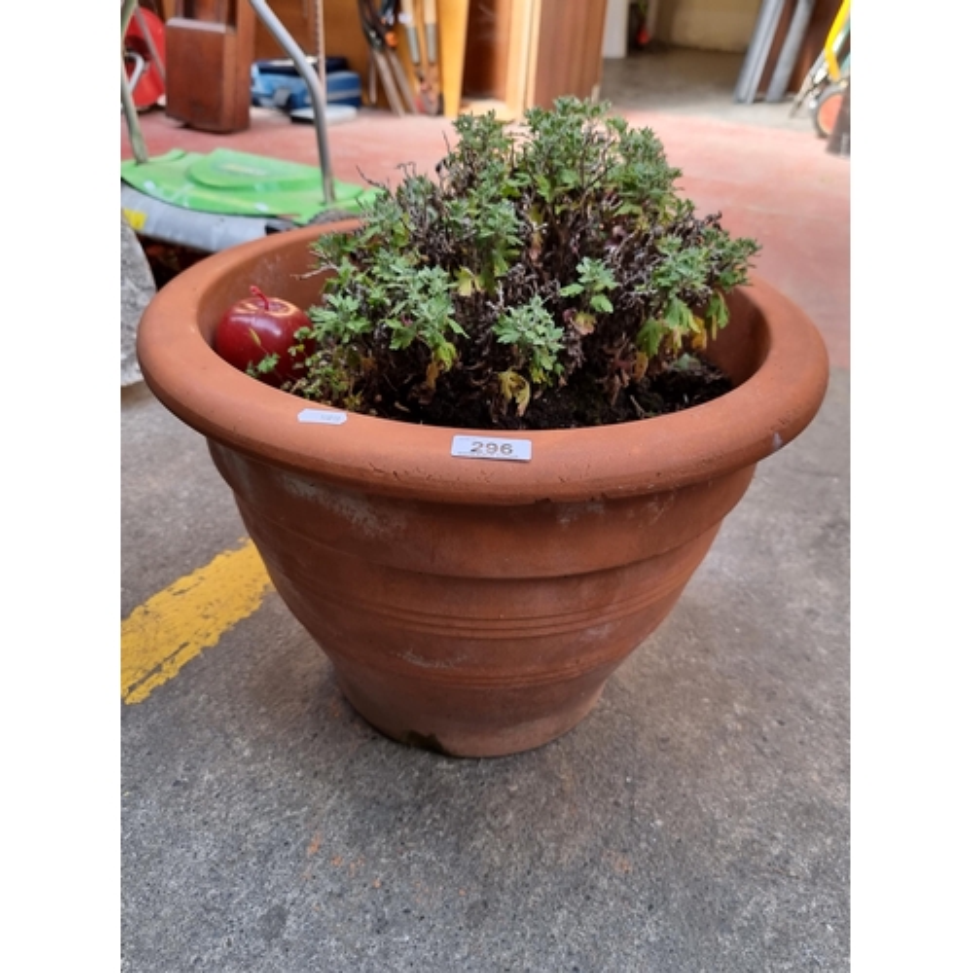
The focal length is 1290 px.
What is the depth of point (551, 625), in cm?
82.1
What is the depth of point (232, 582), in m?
1.167
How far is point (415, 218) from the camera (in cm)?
85.6
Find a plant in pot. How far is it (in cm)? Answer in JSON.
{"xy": [495, 421], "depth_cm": 82.2}
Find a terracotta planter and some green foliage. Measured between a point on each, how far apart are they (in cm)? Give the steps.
Terracotta planter: at (471, 534), depth ≈ 75.8 cm
Green foliage: at (520, 273), depth ≈ 82.1 cm
Offset across the image ≈ 16.6 cm
Depth offset = 82.1 − 75.8 = 6.3 cm
Straight-line distance = √(offset across the image² + depth offset²) = √(16.6² + 6.3²) = 17.8 cm
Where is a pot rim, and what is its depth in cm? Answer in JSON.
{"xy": [429, 448], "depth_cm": 72.4}
